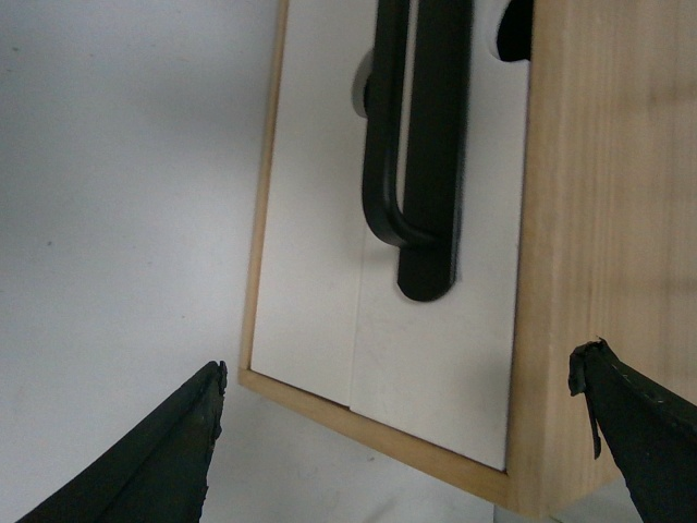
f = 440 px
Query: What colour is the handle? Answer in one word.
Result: Black
Query: The handle located at (429, 165) is how far from the camera?
Result: 16.6cm
Query: please estimate depth for pixel (80, 45)
Result: 24.5cm
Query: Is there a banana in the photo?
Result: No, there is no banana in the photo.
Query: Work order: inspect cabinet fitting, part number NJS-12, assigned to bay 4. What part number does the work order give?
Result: The work order gives the part number NJS-12.
Query: camera distance: pixel (320, 120) less than pixel (247, 380)? Return a boolean.
Result: true
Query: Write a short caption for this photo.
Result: Wooden cabinet seen from a gripper camera
